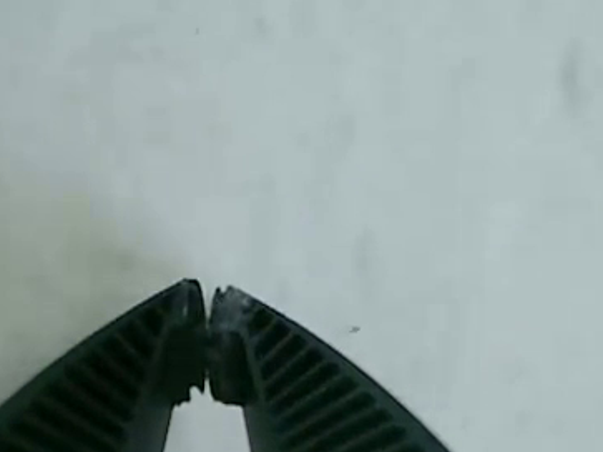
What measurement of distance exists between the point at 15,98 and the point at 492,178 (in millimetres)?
94

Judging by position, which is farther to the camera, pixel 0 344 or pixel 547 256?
pixel 547 256

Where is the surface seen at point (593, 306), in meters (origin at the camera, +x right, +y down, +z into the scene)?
(0.060, 0.017, 0.163)

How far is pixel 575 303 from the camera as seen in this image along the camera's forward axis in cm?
16.2

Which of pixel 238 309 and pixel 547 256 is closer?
pixel 238 309

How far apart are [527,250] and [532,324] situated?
15 mm

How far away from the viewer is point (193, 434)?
0.457 ft

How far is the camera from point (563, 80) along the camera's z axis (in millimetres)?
162

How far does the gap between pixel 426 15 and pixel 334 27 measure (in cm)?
1.9

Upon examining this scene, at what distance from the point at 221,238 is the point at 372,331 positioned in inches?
1.38

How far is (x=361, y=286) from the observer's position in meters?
0.149

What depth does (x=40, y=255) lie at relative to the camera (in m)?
0.132

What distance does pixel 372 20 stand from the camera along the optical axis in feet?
0.493

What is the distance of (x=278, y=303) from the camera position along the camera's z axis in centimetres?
14.5

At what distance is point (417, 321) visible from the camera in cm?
15.2

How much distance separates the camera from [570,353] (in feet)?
0.531

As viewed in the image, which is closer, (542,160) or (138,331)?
(138,331)

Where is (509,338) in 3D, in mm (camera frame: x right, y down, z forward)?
(42, 23, 158)

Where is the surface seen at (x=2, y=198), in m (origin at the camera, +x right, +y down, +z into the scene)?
(-0.053, -0.005, 0.130)

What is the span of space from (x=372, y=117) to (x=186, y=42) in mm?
39

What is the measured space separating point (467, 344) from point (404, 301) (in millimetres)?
16
